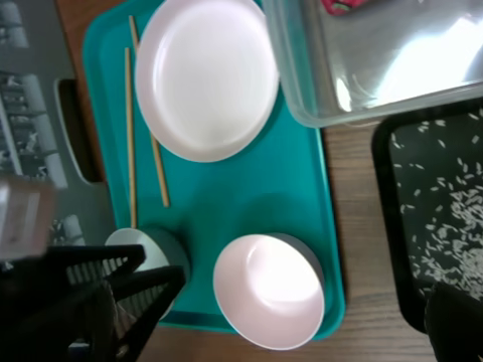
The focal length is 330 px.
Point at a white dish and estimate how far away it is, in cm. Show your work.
Position in the image: (268, 275)
Edge pixels: (214, 292), (323, 292)
Span in pixels = 323 - 214 = 109 px
Physical span ≈ 11.4 cm
Depth = focal length · physical span / span in pixels = 330 · 11.4 / 109 = 34.5 cm
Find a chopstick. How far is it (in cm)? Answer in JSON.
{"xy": [132, 19], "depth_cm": 39.7}
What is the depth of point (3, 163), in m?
0.445
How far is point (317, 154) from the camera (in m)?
0.327
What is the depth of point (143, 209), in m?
0.441
